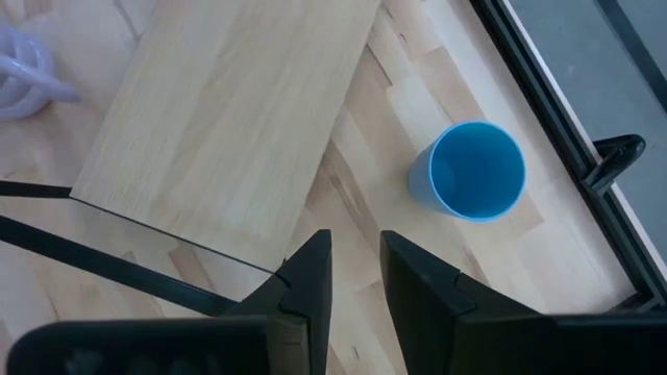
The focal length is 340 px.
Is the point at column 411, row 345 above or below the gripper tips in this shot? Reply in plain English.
The point at column 411, row 345 appears below the gripper tips in the shot.
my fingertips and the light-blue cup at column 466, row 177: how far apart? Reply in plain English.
Looks like 266 mm.
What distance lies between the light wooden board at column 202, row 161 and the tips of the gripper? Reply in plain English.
It's 236 mm.
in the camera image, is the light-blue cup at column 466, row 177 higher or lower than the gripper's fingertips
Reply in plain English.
In the camera image, the light-blue cup at column 466, row 177 appears higher than the gripper's fingertips.
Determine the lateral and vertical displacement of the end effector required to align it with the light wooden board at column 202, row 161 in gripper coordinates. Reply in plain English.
It's 128 mm to the left and 31 mm down.
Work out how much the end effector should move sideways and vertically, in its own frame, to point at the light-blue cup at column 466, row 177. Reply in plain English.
In the gripper's frame, pointing the fingers straight at the light-blue cup at column 466, row 177 calls for a shift of 125 mm to the right and 56 mm down.
